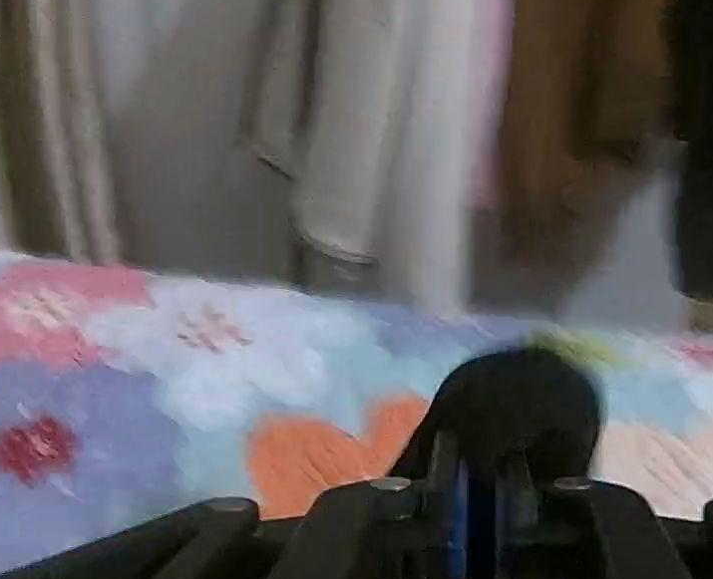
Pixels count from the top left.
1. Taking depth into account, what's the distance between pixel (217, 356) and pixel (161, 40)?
890 mm
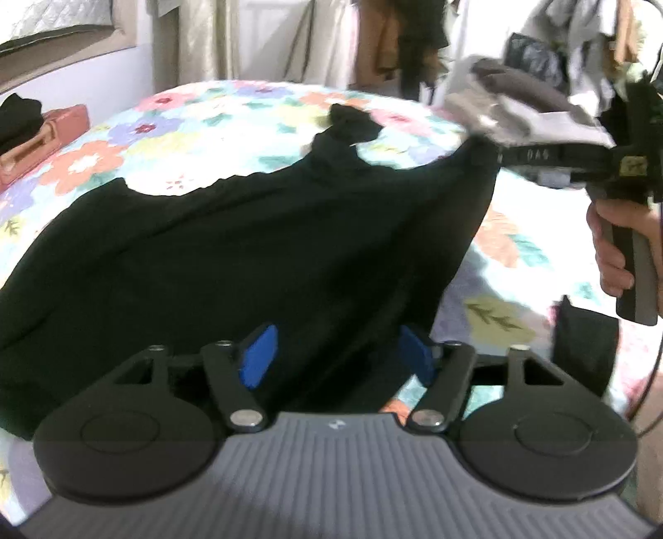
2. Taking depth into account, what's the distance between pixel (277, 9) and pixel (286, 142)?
1306 mm
